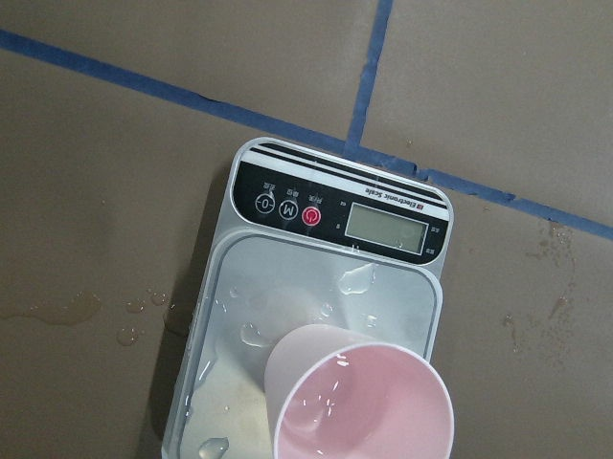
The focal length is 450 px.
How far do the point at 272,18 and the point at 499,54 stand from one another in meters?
0.16

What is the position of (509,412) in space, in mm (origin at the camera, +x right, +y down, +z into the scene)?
(151, 136, 333)

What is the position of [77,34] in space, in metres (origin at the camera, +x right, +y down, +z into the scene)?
(-0.130, -0.112, 0.251)

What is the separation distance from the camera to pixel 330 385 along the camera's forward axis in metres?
0.27

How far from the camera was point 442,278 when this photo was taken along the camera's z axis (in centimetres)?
31.4

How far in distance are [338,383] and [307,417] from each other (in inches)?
1.08

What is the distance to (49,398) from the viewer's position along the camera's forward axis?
0.840 feet

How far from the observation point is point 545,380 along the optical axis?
340mm

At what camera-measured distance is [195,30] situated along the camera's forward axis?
0.27 metres

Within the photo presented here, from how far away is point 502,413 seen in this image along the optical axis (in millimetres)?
332

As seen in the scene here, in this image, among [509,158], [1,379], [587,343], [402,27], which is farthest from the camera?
[587,343]

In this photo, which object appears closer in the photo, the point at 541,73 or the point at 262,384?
the point at 262,384

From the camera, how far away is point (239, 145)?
0.28 meters

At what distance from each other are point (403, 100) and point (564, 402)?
263mm

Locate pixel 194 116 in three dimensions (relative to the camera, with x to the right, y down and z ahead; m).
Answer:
(-0.068, -0.070, 0.269)

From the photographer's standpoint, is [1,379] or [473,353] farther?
[473,353]

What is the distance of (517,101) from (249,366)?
26.2cm

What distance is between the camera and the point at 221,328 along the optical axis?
0.840ft

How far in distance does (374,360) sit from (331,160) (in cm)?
12.2

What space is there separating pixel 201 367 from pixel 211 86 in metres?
0.17

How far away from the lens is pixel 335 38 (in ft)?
0.94

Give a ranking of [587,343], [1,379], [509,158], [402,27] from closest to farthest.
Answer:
1. [1,379]
2. [402,27]
3. [509,158]
4. [587,343]

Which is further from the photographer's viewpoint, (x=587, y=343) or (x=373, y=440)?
(x=587, y=343)
